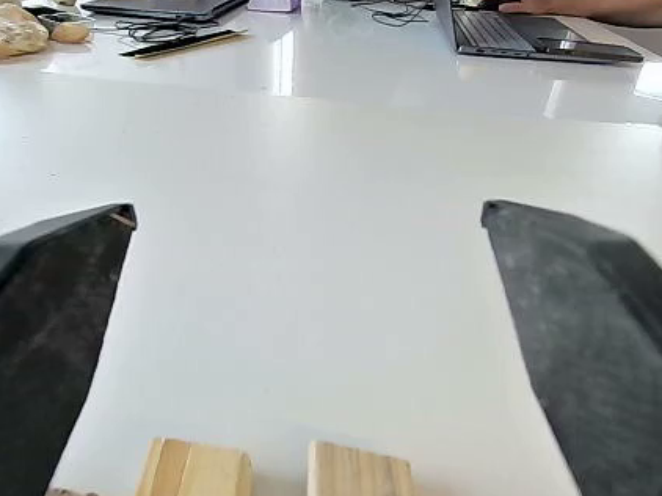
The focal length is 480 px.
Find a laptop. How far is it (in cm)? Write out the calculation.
Pixel: (218, 0)
Edges: (83, 3), (243, 3)
Apparent size = 243 - 83 = 160 px
Real size ≈ 27.5 cm
Distance from the camera = focal length × real size / apparent size = 480 × 27.5 / 160 = 82.5 cm
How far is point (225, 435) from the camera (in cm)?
18.5
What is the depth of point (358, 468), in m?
0.16
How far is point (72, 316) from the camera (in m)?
0.08
